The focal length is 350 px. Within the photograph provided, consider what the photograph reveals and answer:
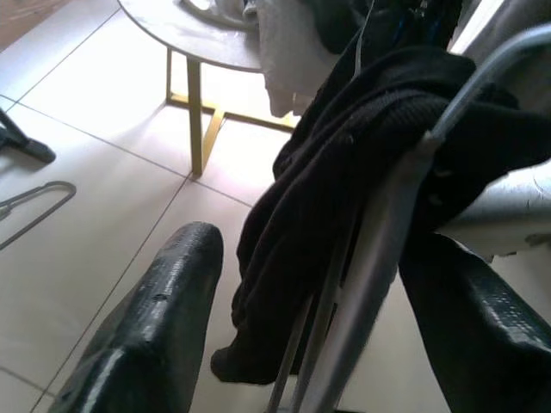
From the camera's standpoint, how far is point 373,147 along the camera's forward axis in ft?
0.22

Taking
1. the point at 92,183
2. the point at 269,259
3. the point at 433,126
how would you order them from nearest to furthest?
the point at 433,126 → the point at 269,259 → the point at 92,183

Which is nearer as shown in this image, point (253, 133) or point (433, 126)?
point (433, 126)

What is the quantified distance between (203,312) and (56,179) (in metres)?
1.00

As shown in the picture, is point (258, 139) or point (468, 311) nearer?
point (468, 311)

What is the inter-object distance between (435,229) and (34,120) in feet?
3.86

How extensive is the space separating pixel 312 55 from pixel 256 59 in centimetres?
9.6

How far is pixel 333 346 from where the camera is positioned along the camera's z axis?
0.268 ft

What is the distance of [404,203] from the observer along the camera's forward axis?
0.07 metres

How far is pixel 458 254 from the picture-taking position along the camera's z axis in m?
0.08

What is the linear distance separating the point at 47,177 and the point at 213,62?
0.62 m

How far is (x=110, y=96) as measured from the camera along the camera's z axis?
1.04 meters

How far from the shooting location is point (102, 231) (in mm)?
862

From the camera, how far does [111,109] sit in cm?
101.9

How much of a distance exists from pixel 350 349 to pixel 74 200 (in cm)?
97.1

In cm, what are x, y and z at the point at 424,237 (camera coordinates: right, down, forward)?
(3.9, 0.8, 9.1)

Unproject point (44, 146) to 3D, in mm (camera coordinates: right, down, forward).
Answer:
(-613, -166, 906)

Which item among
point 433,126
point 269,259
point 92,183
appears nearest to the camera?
point 433,126

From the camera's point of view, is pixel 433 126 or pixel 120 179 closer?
pixel 433 126

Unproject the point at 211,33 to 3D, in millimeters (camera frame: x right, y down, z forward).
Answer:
(-113, -305, 593)

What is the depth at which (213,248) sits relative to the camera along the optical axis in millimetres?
96

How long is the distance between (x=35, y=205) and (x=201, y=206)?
16.19 inches

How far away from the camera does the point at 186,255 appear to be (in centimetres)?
8.0
